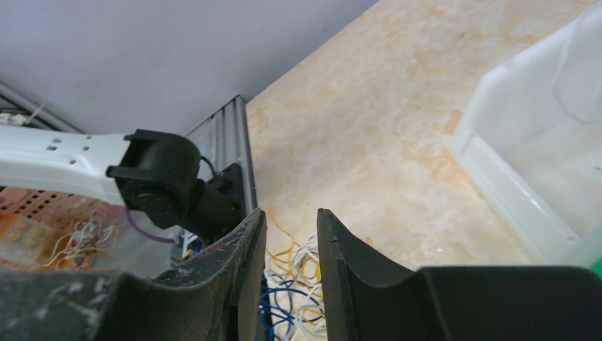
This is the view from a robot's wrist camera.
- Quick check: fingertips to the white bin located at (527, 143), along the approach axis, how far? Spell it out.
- Nine centimetres.
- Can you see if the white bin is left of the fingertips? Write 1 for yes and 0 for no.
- 0
